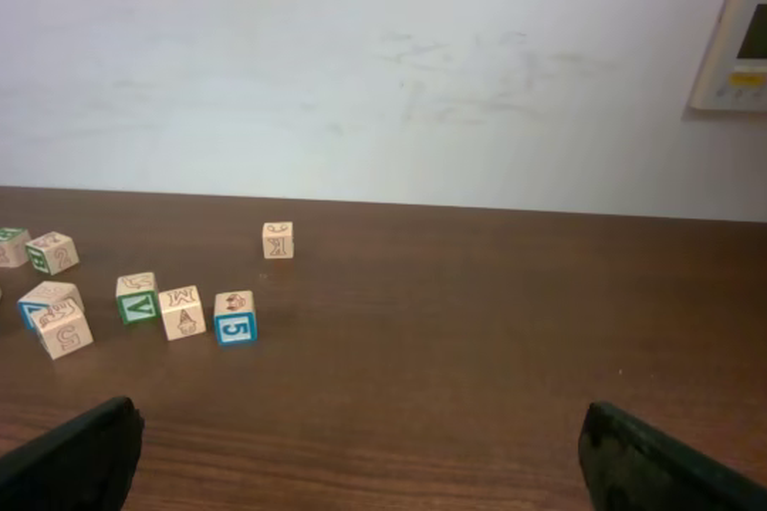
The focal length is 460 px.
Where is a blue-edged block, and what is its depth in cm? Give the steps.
Position in the image: (235, 325)
Edges: (214, 331), (255, 326)
Apparent size = sqrt((255 - 214)^2 + (331 - 326)^2) = 41 px
Actual size ≈ 3.2 cm
Depth = focal length * actual size / apparent size = 460 * 3.2 / 41 = 35.9 cm
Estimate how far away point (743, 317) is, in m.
0.417
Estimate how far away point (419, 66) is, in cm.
53.7
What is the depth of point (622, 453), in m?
0.080
